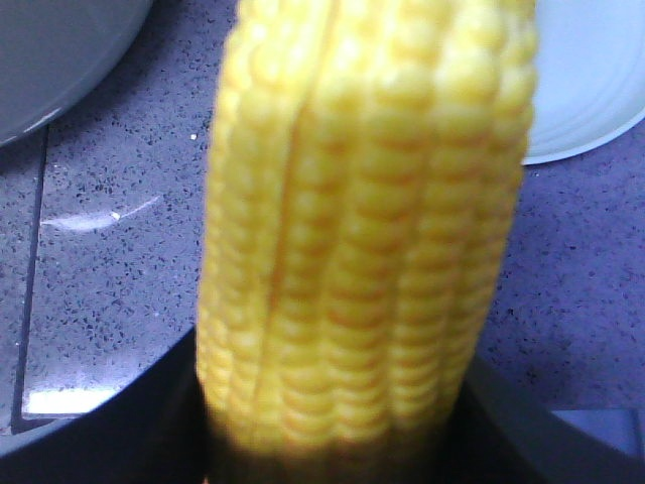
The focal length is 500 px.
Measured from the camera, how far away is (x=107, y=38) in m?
0.232

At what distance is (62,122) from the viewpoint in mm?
258

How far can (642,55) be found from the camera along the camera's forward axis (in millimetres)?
251

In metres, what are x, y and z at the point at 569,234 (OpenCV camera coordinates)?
(0.119, 0.005, 0.241)

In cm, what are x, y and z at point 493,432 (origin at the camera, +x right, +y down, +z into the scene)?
(2.6, 3.1, 7.5)

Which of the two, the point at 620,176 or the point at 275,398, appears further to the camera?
the point at 620,176

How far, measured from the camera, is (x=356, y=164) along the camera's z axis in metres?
0.064

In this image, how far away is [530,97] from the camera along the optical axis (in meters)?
0.065

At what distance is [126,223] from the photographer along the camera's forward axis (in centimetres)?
24.5

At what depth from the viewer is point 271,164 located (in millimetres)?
66

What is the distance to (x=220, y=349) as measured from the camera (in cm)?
8.1

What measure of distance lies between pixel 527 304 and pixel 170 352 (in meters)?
0.189

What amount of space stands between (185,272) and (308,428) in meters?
0.171

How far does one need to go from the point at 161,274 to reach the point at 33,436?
85 millimetres

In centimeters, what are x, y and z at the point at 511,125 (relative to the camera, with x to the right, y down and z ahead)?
(2.5, -1.3, 6.6)

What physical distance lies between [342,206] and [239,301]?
0.023m

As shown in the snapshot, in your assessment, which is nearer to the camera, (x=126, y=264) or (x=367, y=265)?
(x=367, y=265)

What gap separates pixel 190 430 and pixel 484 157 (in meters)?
0.064

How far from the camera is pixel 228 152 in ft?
0.226

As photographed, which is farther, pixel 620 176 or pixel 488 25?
pixel 620 176

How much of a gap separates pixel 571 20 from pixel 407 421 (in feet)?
0.839
